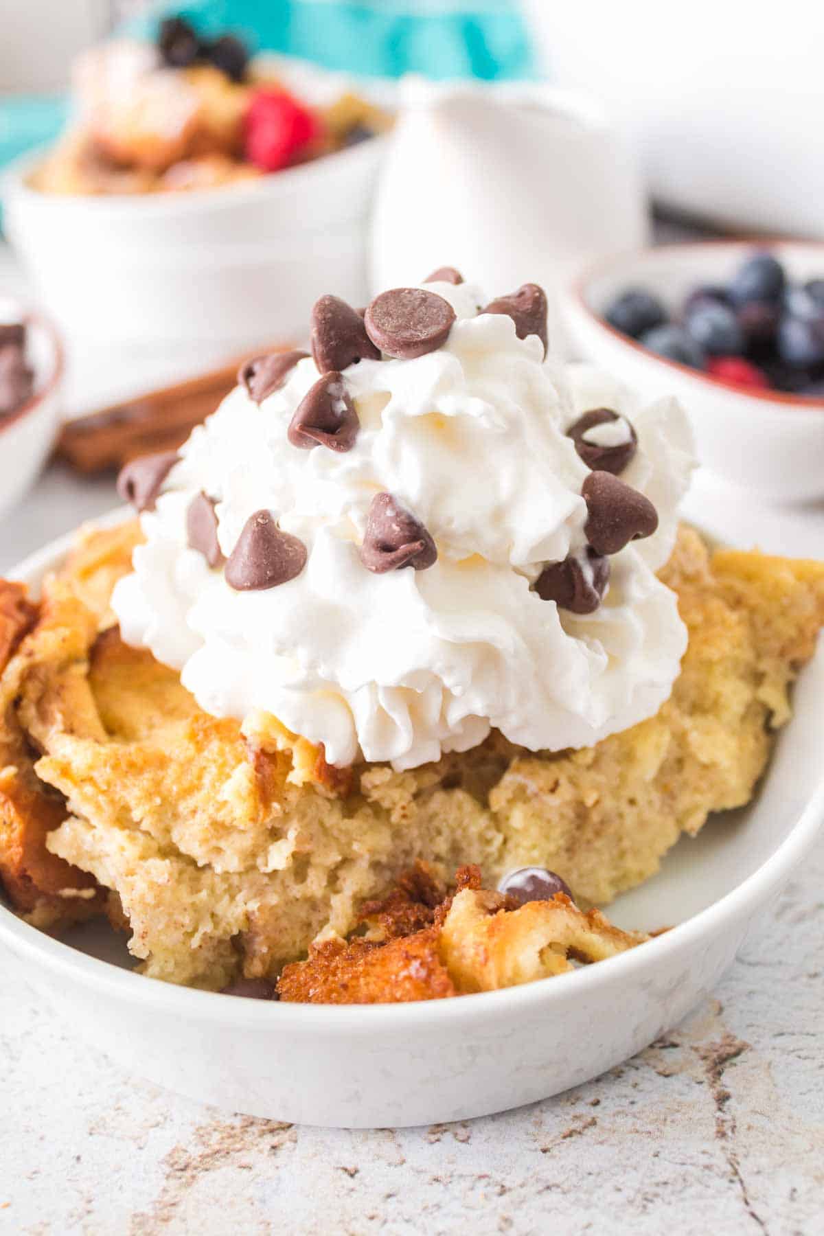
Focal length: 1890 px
- the white pitcher at (502, 189) to the cinnamon stick at (146, 421) straight line (cm): 8.7
- less depth (the chocolate chip at (409, 321) vs the cinnamon stick at (146, 421)): chocolate chip
- estimated depth of the cream swirl at (440, 614) (cm): 23.8
- far object the white pitcher at (502, 189) vs the spot at pixel (724, 864): white pitcher at (502, 189)
- further back: the spot at pixel (477, 250) or the spot at pixel (440, 787): spot at pixel (477, 250)
- depth to the spot at pixel (323, 668) (cm): 24.0
- Euclidean distance the cream swirl at (440, 614) to the chocolate chip at (409, 321) (cm): 3.8
- spatial distance the spot at pixel (440, 787) to the spot at pixel (724, 864) (cm): 4.1
